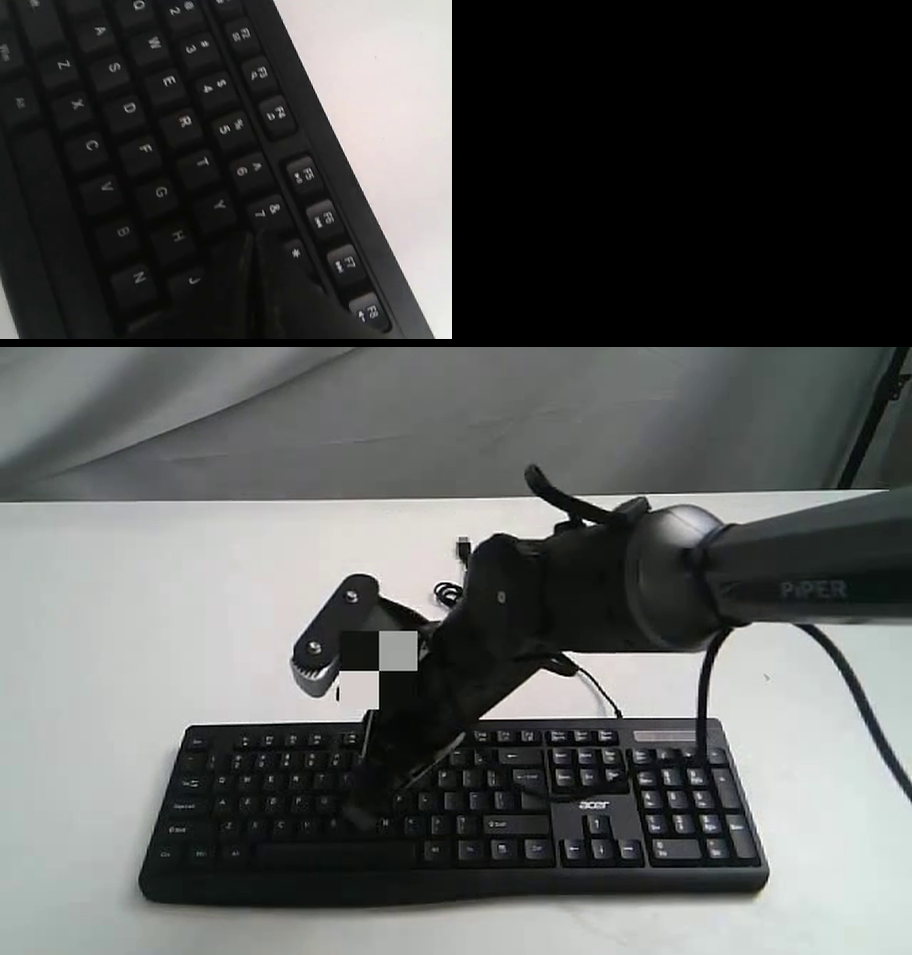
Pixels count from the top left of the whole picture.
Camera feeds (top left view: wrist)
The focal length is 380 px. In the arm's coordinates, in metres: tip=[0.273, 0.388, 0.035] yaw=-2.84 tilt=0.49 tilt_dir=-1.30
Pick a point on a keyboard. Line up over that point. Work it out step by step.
Keyboard: at (140, 117)
Where the gripper would land: (250, 269)
Error right in the image ≈ -0.045 m
Error up in the image ≈ 0.060 m
Image right, in the arm's axes = (cos(yaw), sin(yaw)) = (cos(-2.84), sin(-2.84)) = (-0.955, -0.297)
Image up, in the arm's axes = (-sin(yaw), cos(yaw)) = (0.297, -0.955)
Move = error right × image right + error up × image up = -0.045 × (-0.955, -0.297) + 0.060 × (0.297, -0.955) = (0.061, -0.044) m
Goal = tip + move = (0.273, 0.388) + (0.061, -0.044) = (0.334, 0.344) m
Distance to move = √(0.061² + (-0.044)²) = 0.075 m
Lined up to begin with (within 0.02 m)? 0.075 ≥ 0.02, so no
